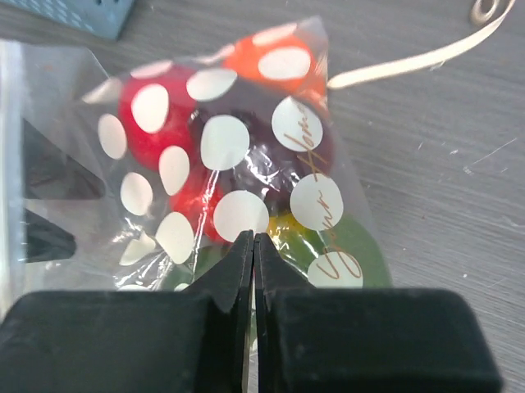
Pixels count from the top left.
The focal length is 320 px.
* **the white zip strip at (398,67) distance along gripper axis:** 0.17 meters
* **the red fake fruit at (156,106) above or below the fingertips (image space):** above
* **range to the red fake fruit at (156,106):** 0.19 meters
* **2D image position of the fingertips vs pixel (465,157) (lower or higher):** lower
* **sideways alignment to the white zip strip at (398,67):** right: 0.12 meters
